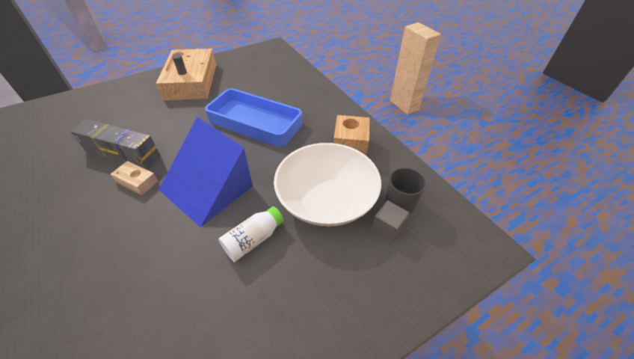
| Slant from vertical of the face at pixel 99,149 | 0° |
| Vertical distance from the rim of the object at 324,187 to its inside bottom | 4.7 cm |
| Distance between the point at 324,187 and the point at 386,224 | 13.9 cm |
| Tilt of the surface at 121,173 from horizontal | 2° |
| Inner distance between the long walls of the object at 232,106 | 8.6 cm |
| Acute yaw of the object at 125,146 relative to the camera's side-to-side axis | 19° |
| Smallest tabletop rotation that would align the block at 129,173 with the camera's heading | 63° |
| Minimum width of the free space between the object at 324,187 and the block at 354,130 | 1.6 cm |
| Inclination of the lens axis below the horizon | 48° |
